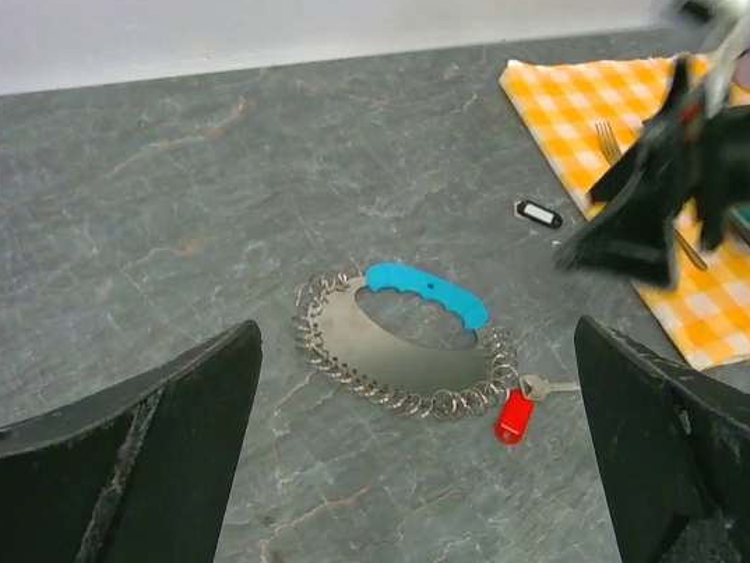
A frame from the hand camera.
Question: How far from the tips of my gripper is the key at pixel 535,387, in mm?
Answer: 327 millimetres.

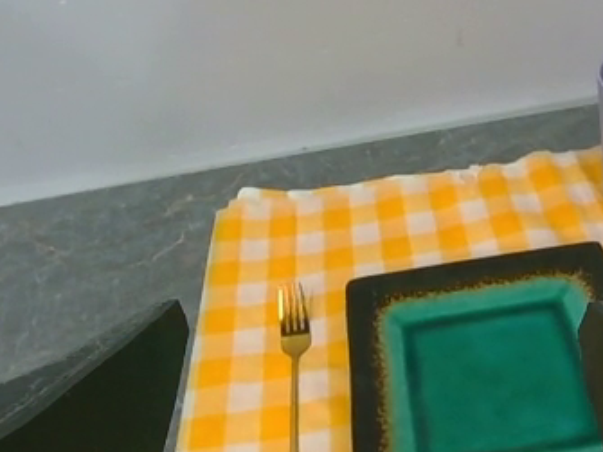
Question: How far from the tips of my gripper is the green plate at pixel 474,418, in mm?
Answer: 345 millimetres.

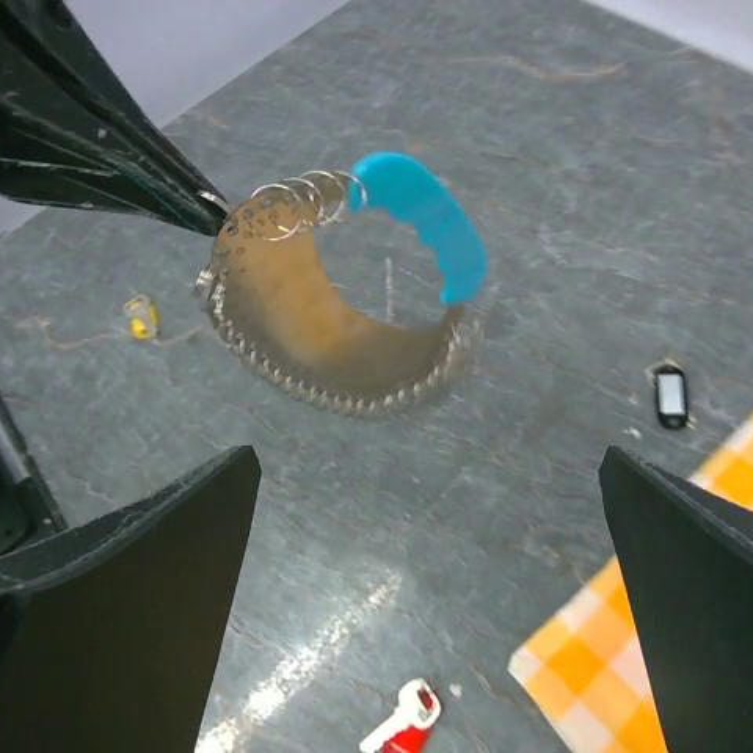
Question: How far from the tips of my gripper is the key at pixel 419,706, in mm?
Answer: 275 millimetres.

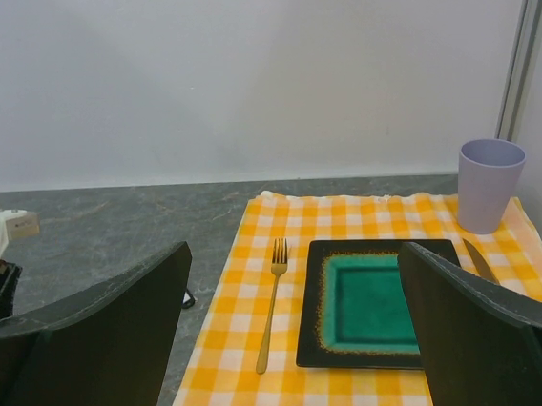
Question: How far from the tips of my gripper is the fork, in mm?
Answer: 428 millimetres.

